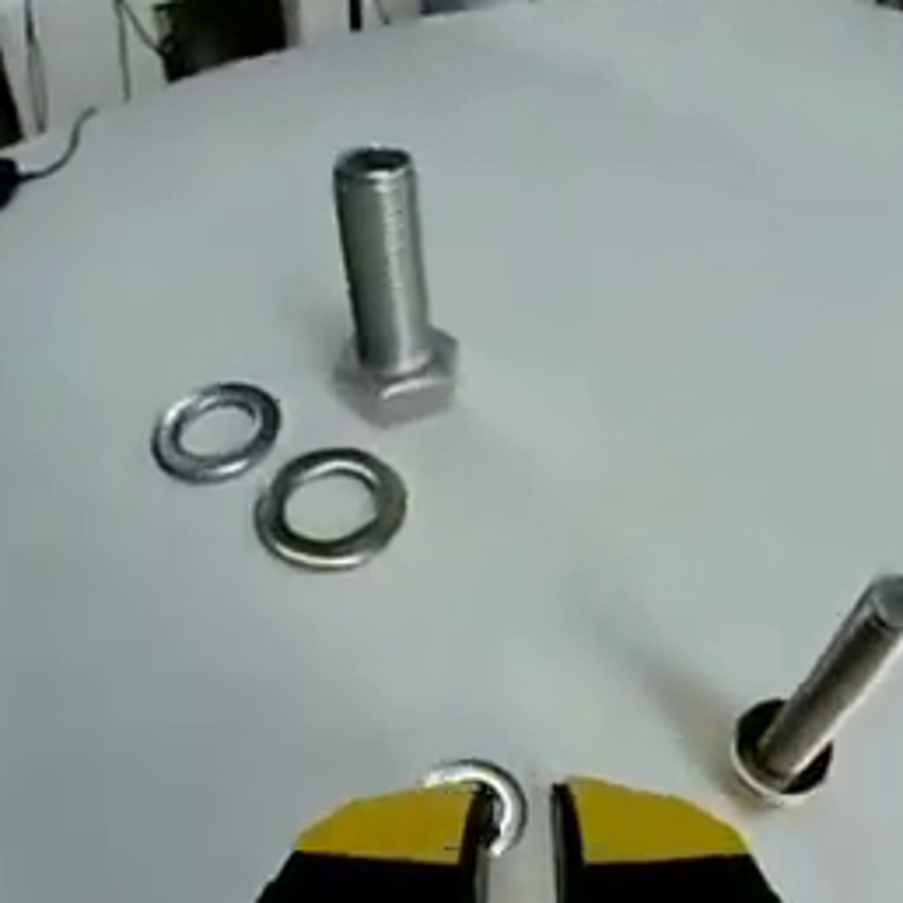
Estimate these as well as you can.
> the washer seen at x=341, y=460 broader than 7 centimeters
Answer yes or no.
No.
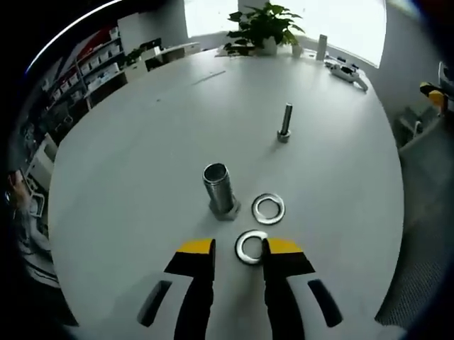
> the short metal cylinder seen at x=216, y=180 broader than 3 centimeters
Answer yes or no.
No.
